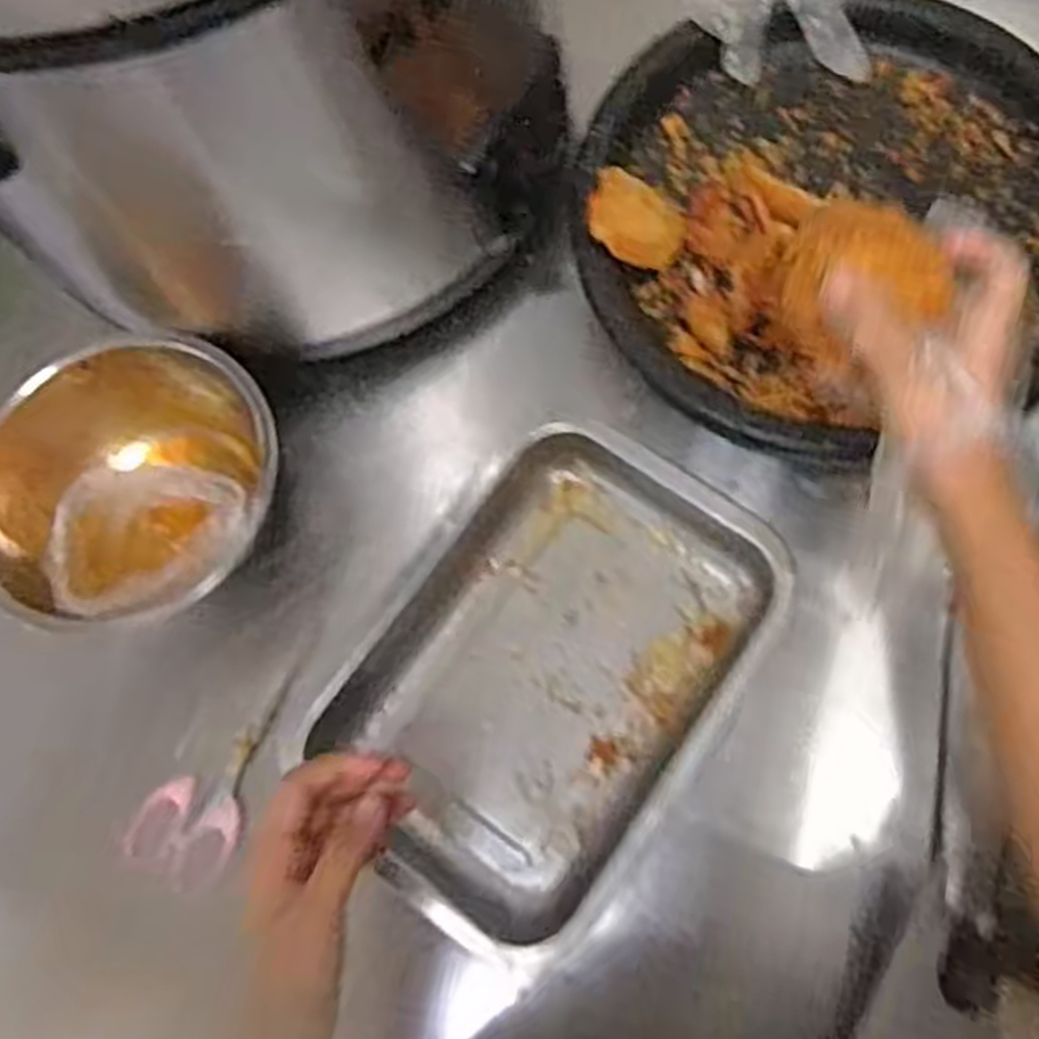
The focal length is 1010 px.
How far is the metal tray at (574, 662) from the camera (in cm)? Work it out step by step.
Opposite edges: (688, 474), (407, 896)
Real span ≈ 28.5 cm
Span in the image = √((688 - 407)² + (896 - 474)²) = 507 px
Depth = focal length × real span / span in the image = 1010 × 28.5 / 507 = 56.8 cm
